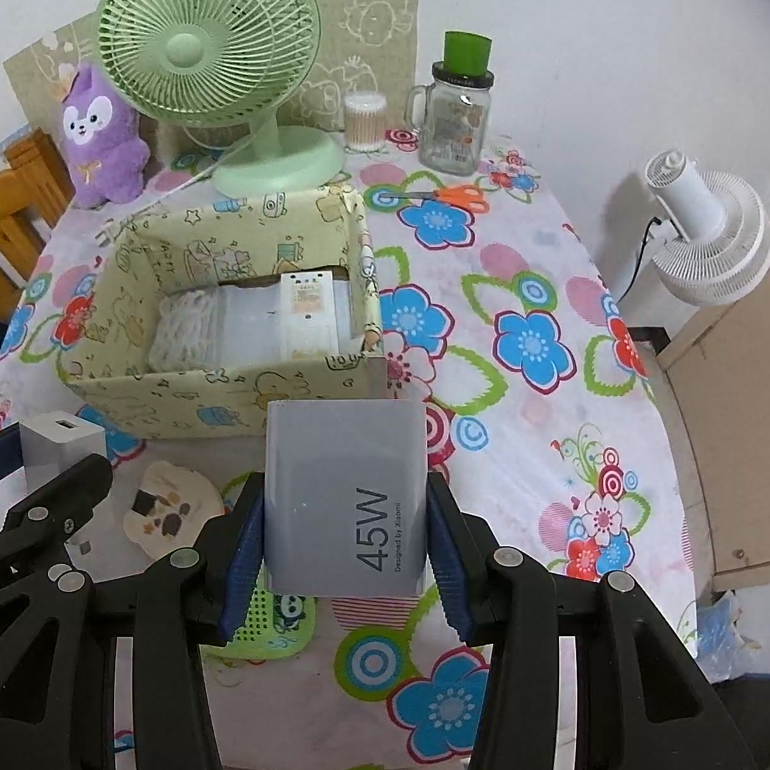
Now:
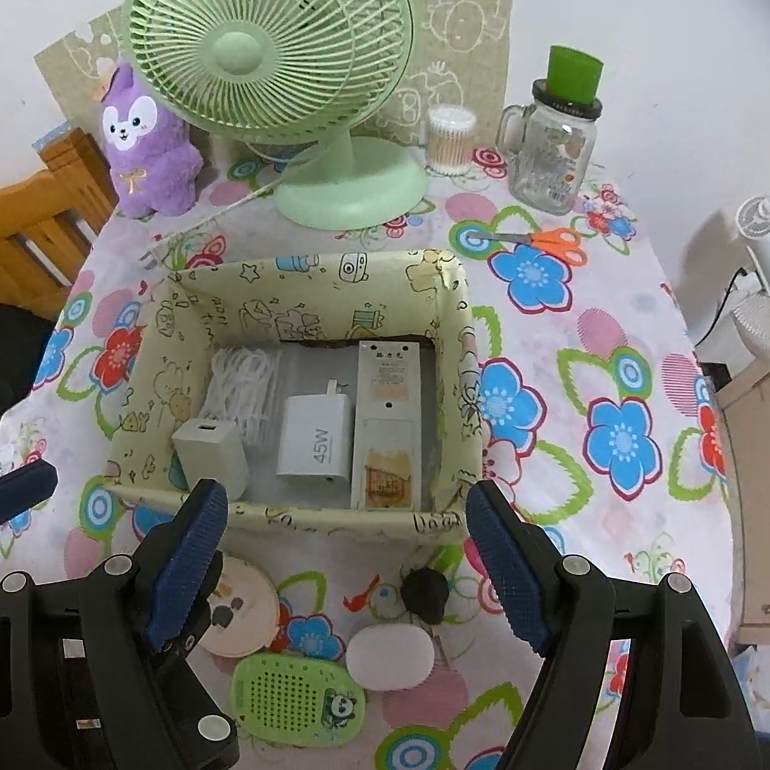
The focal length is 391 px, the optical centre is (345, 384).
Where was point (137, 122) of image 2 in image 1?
[94, 119]
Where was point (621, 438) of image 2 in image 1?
[530, 342]
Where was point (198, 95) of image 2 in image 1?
[151, 87]
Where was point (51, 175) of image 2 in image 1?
[13, 173]
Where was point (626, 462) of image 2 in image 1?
[538, 362]
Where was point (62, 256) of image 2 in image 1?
[19, 256]
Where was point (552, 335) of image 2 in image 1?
[457, 265]
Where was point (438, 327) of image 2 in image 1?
[348, 252]
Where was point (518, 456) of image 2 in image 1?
[431, 359]
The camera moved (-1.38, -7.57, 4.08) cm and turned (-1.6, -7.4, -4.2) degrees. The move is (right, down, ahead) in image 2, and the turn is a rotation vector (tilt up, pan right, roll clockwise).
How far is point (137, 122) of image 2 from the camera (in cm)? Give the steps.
Same point in image 1: (94, 119)
Lens distortion: too large to triangulate
Depth: about 33.0 cm
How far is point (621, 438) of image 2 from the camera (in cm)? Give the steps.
Same point in image 1: (530, 342)
Lens distortion: too large to triangulate
Depth: about 25.5 cm
